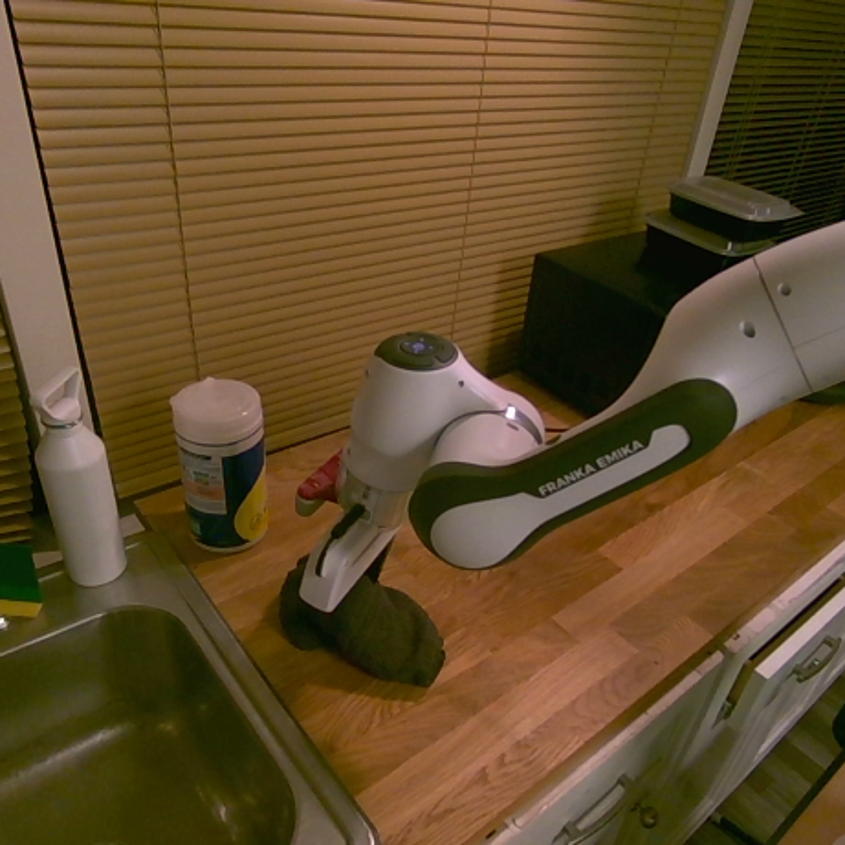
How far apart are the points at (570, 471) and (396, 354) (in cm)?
18.1
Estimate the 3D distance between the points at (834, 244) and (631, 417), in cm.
17.4
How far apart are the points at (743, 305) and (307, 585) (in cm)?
44.4
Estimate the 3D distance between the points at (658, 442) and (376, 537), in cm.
32.0
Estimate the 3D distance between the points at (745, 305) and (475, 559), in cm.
27.0
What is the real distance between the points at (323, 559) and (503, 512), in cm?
19.0
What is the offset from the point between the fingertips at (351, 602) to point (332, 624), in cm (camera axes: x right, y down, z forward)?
-1.5, 1.3, -4.8
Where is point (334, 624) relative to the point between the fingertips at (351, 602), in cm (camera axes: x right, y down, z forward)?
-1.3, 1.2, -5.1
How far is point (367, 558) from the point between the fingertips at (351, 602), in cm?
12.7
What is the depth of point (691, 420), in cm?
50.4
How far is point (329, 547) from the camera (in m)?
0.65
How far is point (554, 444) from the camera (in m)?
0.54
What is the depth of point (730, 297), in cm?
51.5
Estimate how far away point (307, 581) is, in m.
0.69
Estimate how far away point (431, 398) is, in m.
0.61
